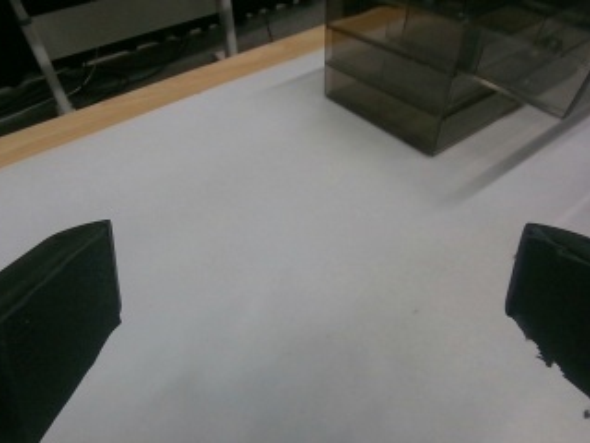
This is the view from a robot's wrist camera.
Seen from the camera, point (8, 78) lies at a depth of 170.0 centimeters.
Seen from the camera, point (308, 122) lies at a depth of 36.4 centimeters.
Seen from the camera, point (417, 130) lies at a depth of 32.3 centimeters.
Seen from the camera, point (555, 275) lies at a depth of 7.8 centimeters.
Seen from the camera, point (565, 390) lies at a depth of 19.6 centimeters.
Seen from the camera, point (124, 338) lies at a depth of 21.7 centimeters.
